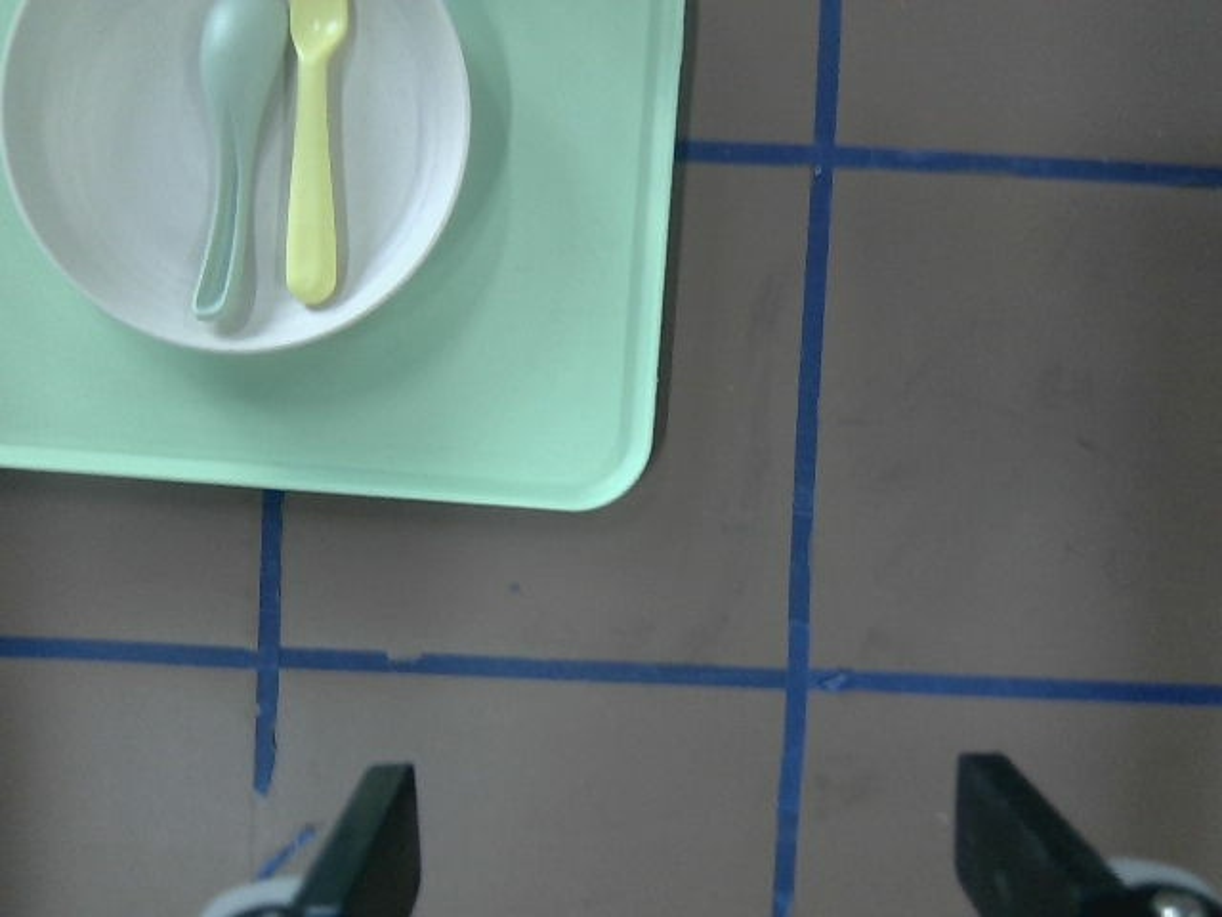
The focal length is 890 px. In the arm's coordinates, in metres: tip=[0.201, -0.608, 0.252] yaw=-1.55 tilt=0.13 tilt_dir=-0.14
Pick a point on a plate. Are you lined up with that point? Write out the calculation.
Plate: pixel (104, 119)
Where the gripper would land: (636, 600)
Offset right in the image ≈ -0.230 m
Offset up in the image ≈ 0.220 m
Image right, in the arm's axes = (cos(yaw), sin(yaw)) = (cos(-1.55), sin(-1.55)) = (0.021, -1.000)
Image up, in the arm's axes = (-sin(yaw), cos(yaw)) = (1.000, 0.021)
Move = offset right * image right + offset up * image up = -0.230 * (0.021, -1.000) + 0.220 * (1.000, 0.021) = (0.215, 0.235) m
Goal = tip + move = (0.201, -0.608) + (0.215, 0.235) = (0.416, -0.373) m
Distance to move = sqrt(0.215^2 + 0.235^2) = 0.319 m
Lined up (within 0.02 m)? 0.319 >= 0.02, so no
